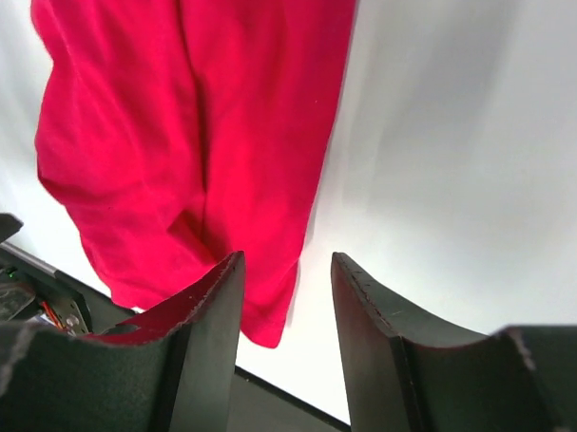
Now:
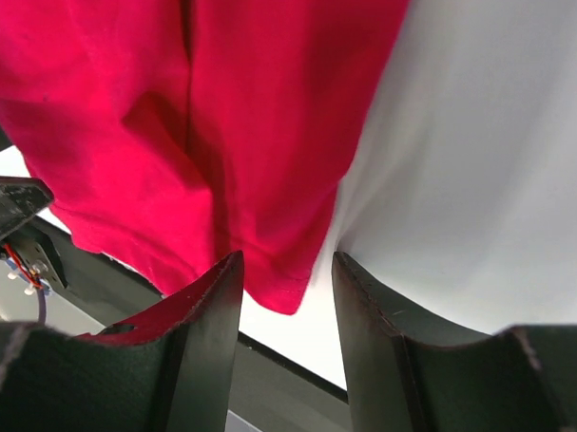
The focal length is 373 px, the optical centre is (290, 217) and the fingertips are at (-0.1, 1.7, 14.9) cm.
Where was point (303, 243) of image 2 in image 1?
[280, 298]
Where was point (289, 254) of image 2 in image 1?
[270, 305]
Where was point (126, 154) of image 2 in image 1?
[160, 241]
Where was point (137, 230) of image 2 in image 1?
[164, 291]
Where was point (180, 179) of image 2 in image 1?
[198, 260]
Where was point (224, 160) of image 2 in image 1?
[227, 244]
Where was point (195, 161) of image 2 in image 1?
[207, 247]
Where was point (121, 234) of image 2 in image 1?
[152, 294]
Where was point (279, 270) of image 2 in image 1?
[264, 316]
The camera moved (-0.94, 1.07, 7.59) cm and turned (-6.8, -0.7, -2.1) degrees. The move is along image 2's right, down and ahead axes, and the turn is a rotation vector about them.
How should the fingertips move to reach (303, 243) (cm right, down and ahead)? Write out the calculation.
Same point in image 1: (280, 298)
Lens distortion: small
Corrected for the turn = (280, 298) rotated by (6.8, 0.7, 2.1) degrees = (283, 252)
Disparity in x = 283 - 303 = -20 px
Pixels from centre = 283 - 290 = -7 px
Depth = (focal length · move right - pixels from centre · move ahead) / disparity = (373 · (-0.94) - (-7) · 7.59) / (-20) = (-350.62 - (-53.13)) / (-20) = -297.49 / (-20) = 14.9 cm
Right of the camera = (x - centre x) · depth / focal length = (303 - 290) · 14.9 / 373 = 0.5 cm
Down from the camera = (y - centre y) · depth / focal length = (243 - 217) · 14.9 / 373 = 1.0 cm
From the fingertips = (right, down, depth) - fingertips = (0.5, 1.0, 14.9) - (-0.1, 1.7, 14.9) = (0.6, -0.7, 0.0) cm
Between the fingers? yes
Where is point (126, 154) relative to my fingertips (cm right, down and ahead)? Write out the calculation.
Same point in image 1: (160, 241)
Lens distortion: small
Corrected for the turn = (160, 241) rotated by (6.8, 0.7, 2.1) degrees = (165, 192)
Disparity in x = 165 - 126 = 39 px
Pixels from centre = 165 - 290 = -125 px
Depth = (focal length · move right - pixels from centre · move ahead) / disparity = (373 · (-0.94) - (-125) · 7.59) / 39 = (-350.62 - (-948.75)) / 39 = 598.13 / 39 = 15.3 cm
Right of the camera = (x - centre x) · depth / focal length = (126 - 290) · 15.3 / 373 = -6.7 cm
Down from the camera = (y - centre y) · depth / focal length = (154 - 217) · 15.3 / 373 = -2.6 cm
From the fingertips = (right, down, depth) - fingertips = (-6.7, -2.6, 15.3) - (-0.1, 1.7, 14.9) = (-6.6, -4.3, 0.4) cm
Between the fingers? no
